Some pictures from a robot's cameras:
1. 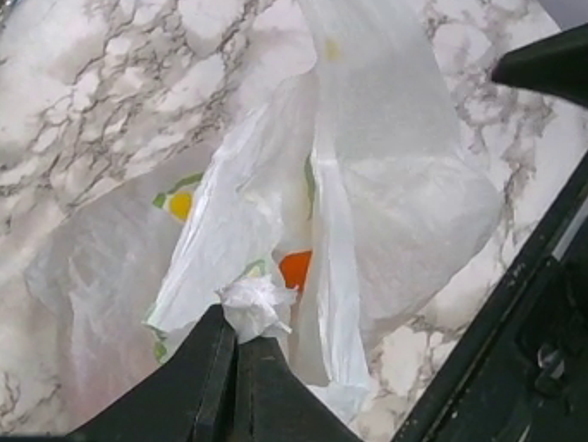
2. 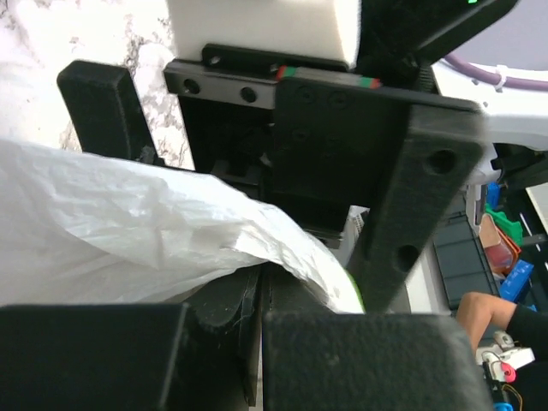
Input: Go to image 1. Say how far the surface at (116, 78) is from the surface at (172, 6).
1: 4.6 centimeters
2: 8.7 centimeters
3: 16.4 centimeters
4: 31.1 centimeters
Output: 2
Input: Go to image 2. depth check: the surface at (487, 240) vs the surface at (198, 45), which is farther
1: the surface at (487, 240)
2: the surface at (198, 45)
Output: 1
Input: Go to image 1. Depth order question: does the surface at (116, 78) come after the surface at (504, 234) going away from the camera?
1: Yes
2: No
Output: 2
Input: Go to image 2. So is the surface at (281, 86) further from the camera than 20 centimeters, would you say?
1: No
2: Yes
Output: 1
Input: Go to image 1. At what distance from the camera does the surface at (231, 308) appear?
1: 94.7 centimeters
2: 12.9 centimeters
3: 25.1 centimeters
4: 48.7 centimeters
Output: 2
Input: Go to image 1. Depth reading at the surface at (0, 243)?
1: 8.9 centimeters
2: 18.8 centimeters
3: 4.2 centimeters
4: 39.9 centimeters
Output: 4
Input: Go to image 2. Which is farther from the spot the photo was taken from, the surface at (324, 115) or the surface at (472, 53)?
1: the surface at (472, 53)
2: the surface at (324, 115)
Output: 1
